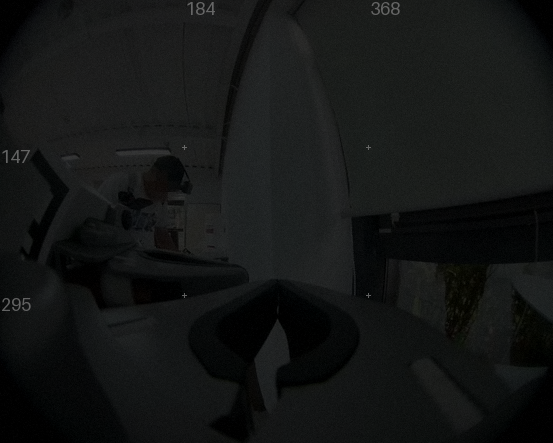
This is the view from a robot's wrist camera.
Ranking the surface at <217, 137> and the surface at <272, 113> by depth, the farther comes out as the surface at <217, 137>.
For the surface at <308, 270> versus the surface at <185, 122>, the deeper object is the surface at <185, 122>.
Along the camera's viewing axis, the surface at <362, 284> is 313 mm out.
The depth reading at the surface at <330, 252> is 299 mm.
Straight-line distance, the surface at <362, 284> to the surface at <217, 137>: 2824 mm.
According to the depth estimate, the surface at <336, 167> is 325 mm from the camera.
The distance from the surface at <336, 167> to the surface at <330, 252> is 212 mm.
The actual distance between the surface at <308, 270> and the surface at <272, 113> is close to 346 mm.
